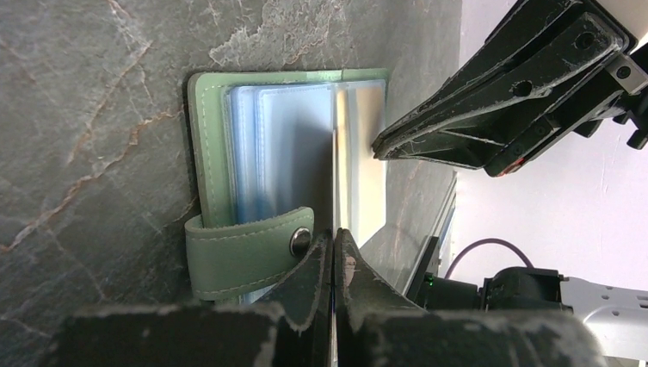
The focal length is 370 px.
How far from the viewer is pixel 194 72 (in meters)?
0.11

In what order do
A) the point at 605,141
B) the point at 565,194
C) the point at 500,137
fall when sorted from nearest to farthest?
the point at 500,137, the point at 605,141, the point at 565,194

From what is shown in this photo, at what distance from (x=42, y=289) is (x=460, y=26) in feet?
1.90

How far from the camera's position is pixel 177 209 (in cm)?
10.7

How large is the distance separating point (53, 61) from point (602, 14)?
222 millimetres

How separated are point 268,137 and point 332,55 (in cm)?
7.6

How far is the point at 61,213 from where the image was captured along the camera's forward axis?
0.262 feet

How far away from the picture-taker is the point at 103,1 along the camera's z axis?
3.28 inches

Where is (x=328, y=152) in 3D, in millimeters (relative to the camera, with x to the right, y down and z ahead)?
(2, -14, 167)

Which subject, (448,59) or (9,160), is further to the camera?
(448,59)

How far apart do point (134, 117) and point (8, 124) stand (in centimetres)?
2.6

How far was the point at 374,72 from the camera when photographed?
0.767 feet

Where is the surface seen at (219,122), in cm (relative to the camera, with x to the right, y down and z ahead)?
(-3.1, -1.8, 11.2)

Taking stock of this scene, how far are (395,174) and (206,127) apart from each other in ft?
0.72

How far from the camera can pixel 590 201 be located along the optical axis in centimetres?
58.2

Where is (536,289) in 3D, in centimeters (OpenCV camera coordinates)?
(21.4, 10.7, 36.2)

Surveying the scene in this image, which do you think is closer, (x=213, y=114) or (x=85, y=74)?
(x=85, y=74)

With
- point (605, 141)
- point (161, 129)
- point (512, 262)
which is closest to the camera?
point (161, 129)

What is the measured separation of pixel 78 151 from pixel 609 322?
413 millimetres

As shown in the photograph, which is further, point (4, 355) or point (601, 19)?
point (601, 19)

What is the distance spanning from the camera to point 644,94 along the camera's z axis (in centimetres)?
24.6

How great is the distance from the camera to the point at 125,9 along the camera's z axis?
0.288ft

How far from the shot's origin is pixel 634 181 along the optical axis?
543 mm
